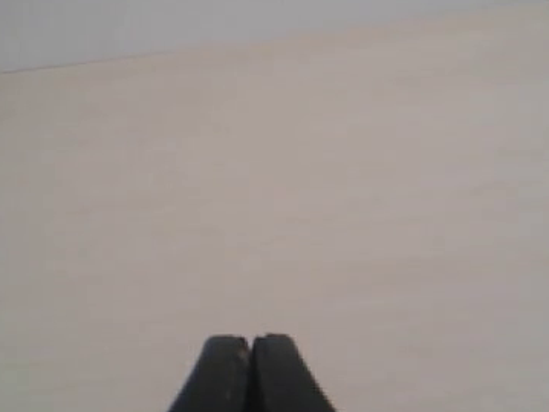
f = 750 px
Between the surface at x=268, y=270 and the surface at x=482, y=92, the distance is 23.6 centimetres.
The camera is separated from the surface at x=268, y=270 by 40.3 centimetres.
From the surface at x=211, y=256 to the surface at x=3, y=313 it is 11.2 centimetres.
Relative to the camera, the surface at x=396, y=77 sits at a depth of 57.1 centimetres.
Of the surface at x=482, y=92 and the surface at x=3, y=313, the one in front from the camera's view is the surface at x=3, y=313.
Relative to the camera, the surface at x=211, y=256 sits at a depth of 41.5 centimetres.
In this image, the depth of the surface at x=222, y=152 is roughly 50.1 centimetres.
